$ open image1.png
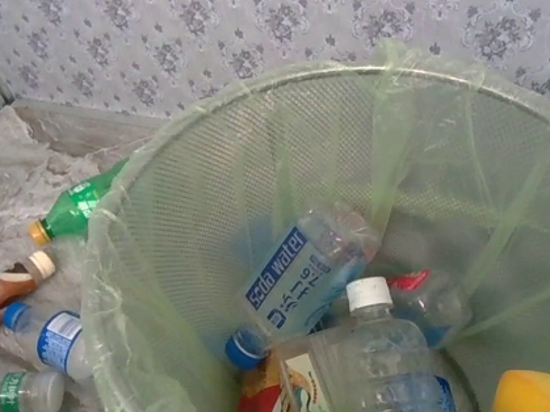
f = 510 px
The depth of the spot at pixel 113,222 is 10.4 inches.
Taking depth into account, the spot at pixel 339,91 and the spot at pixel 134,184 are 5.8 inches apart.
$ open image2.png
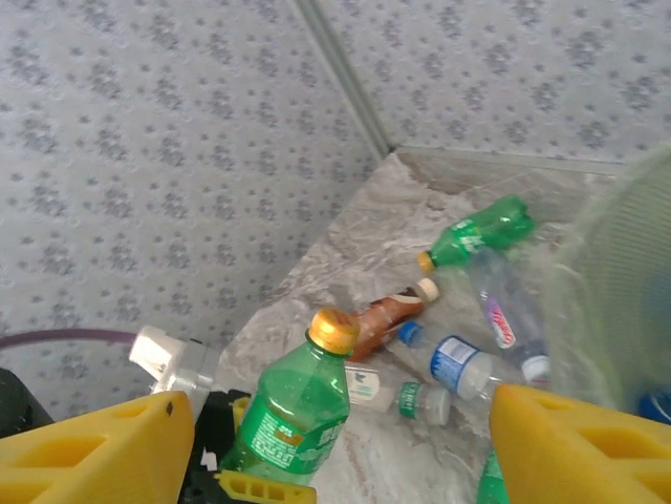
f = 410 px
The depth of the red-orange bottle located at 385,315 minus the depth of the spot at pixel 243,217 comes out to -8.5 inches.
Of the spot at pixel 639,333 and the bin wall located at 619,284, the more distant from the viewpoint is the spot at pixel 639,333.
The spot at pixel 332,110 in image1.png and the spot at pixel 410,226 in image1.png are 4.8 inches apart.
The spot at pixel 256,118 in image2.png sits 28.6 inches from the camera.
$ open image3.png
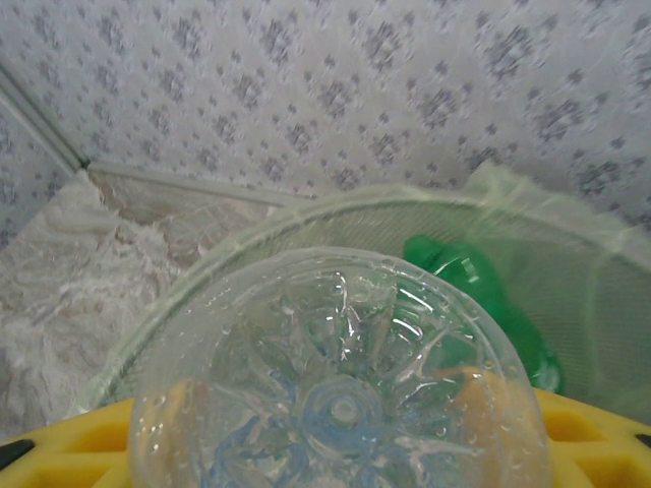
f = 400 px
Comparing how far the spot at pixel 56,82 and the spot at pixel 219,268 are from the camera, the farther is the spot at pixel 56,82.
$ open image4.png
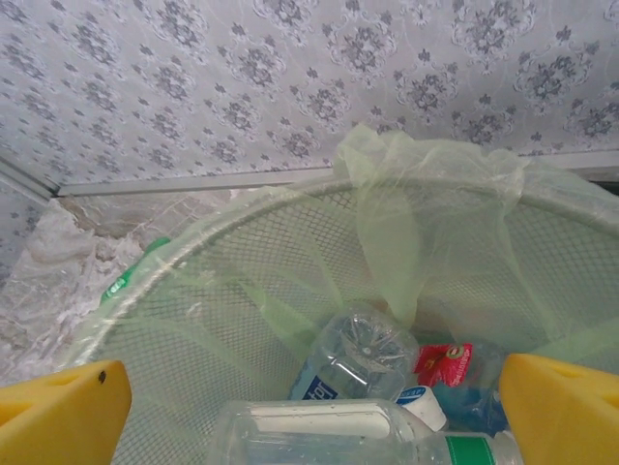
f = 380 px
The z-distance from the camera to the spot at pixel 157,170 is 24.7 inches.
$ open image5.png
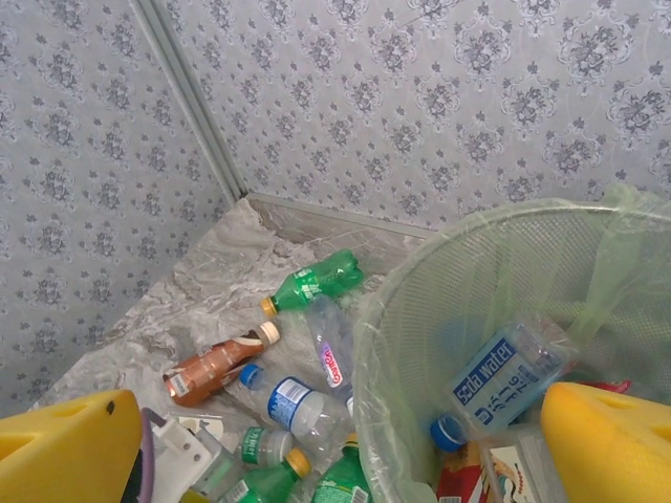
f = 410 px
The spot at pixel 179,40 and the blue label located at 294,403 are 25.7 inches apart.
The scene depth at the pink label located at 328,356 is 20.4 inches.
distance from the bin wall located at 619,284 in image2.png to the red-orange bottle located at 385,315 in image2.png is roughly 13.1 inches
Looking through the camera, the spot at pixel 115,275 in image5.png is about 29.8 inches away.
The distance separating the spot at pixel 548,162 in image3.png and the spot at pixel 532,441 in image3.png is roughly 17.1 inches.
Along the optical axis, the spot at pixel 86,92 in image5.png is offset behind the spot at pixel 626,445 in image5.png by 22.7 inches.
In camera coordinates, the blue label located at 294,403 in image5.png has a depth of 18.7 inches.
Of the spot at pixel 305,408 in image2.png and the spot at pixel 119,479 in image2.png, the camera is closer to the spot at pixel 119,479 in image2.png.
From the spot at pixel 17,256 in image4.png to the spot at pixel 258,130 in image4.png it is 21.6 inches.
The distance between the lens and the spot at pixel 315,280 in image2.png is 28.8 inches.
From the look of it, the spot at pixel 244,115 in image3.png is 20.7 inches from the camera.
